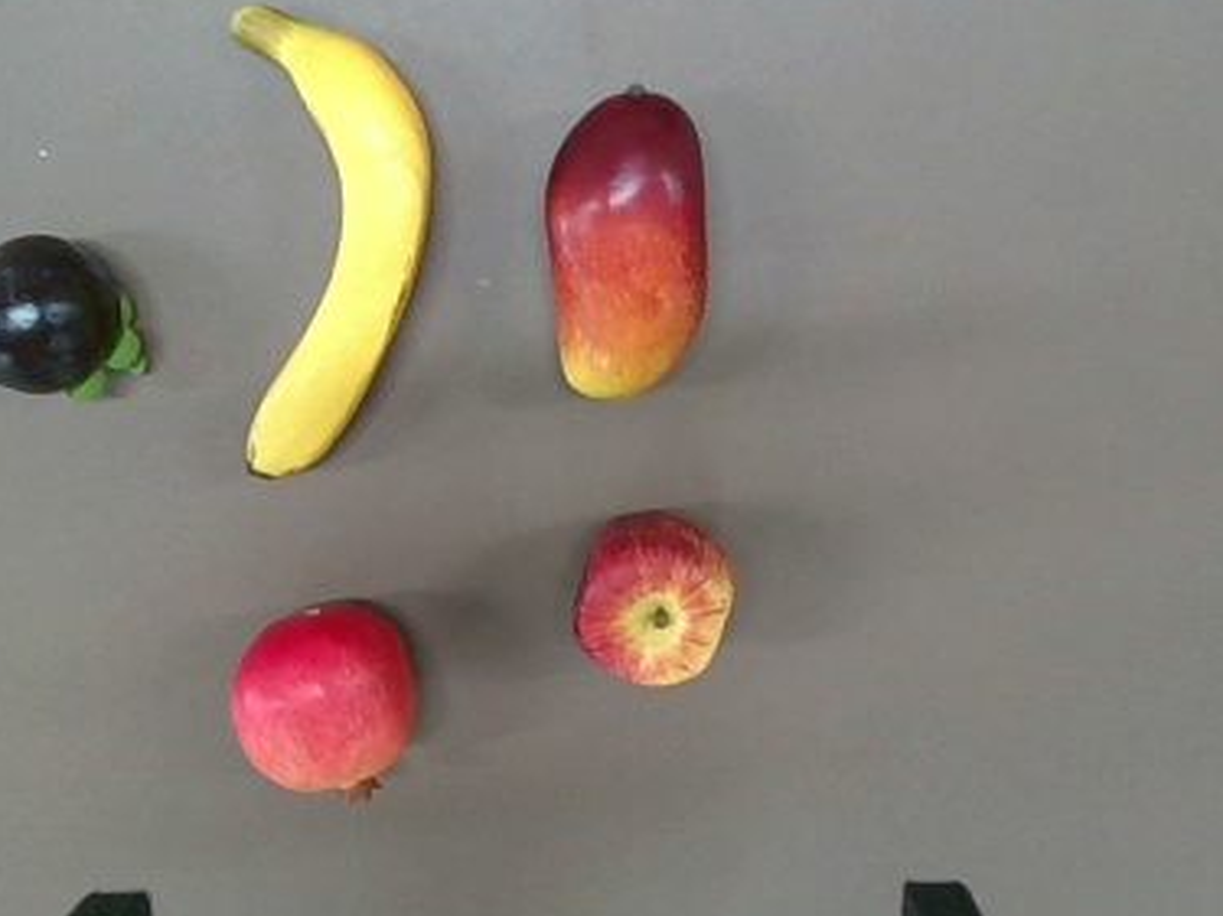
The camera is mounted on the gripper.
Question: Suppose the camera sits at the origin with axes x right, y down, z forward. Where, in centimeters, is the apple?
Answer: [1.6, 6.4, 51.7]

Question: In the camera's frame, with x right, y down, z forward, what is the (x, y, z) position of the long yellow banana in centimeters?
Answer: [-10.7, -7.6, 50.0]

